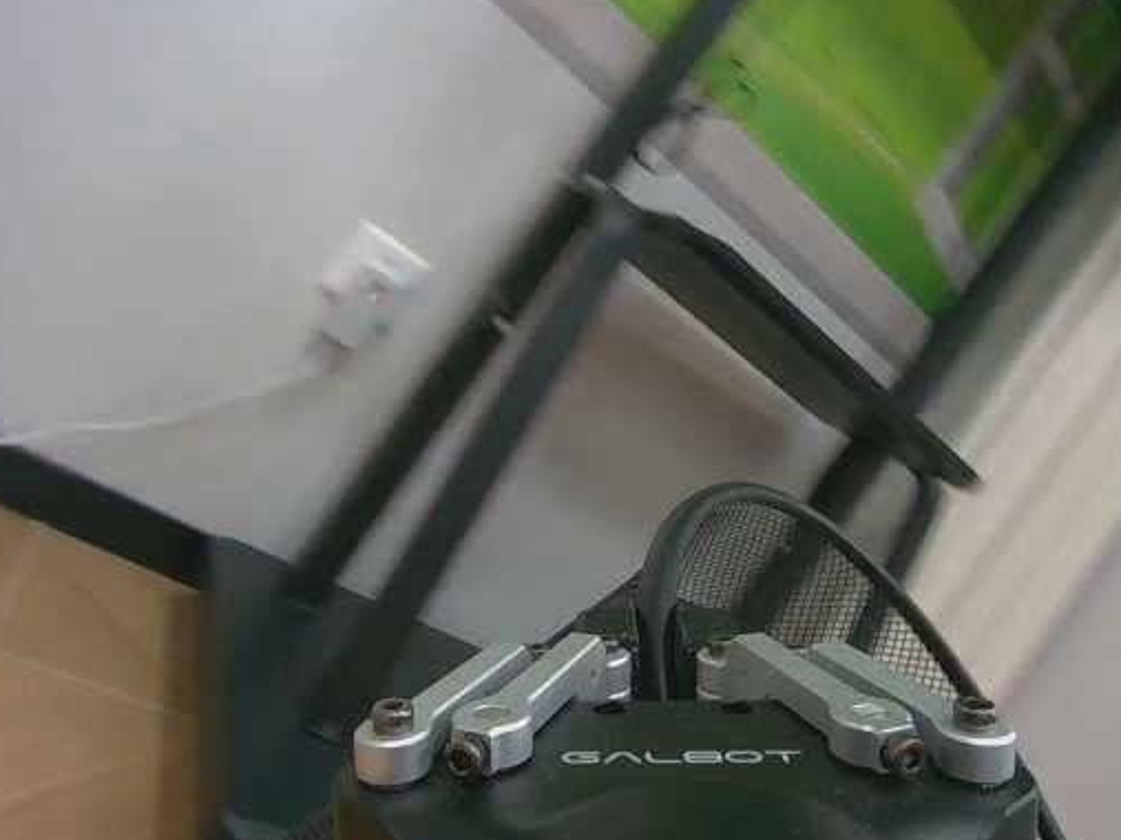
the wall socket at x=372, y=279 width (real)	3.5 in
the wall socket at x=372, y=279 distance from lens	35.1 in
